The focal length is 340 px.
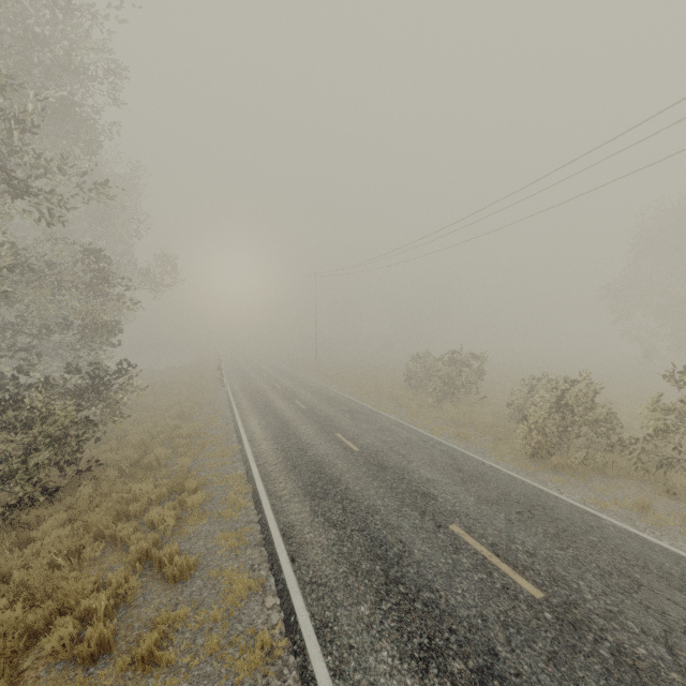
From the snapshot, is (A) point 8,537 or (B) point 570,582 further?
(A) point 8,537

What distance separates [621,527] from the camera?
759 centimetres

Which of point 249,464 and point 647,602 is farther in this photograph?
point 249,464

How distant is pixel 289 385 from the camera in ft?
90.2

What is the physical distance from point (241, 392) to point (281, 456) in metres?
13.8

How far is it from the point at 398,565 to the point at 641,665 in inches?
136

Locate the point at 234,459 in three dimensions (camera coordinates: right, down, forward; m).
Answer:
(-4.00, 4.28, 12.61)

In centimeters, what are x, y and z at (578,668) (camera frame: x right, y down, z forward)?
(302, 418, 440)

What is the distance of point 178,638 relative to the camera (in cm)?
529

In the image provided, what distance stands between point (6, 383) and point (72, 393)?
189 centimetres

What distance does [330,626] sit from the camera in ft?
17.1

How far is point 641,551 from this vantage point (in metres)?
6.73

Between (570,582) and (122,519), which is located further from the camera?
(122,519)

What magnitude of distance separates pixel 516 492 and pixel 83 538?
10919 millimetres

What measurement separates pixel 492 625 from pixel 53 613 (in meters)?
7.08

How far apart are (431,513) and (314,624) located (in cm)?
380

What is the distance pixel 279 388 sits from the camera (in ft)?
85.3

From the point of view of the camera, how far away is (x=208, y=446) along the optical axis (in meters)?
14.1

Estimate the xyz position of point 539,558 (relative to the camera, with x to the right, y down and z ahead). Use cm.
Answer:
(371, 408, 647)

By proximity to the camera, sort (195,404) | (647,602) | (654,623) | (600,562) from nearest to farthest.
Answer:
(654,623)
(647,602)
(600,562)
(195,404)

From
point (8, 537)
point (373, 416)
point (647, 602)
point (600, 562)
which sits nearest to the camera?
point (647, 602)
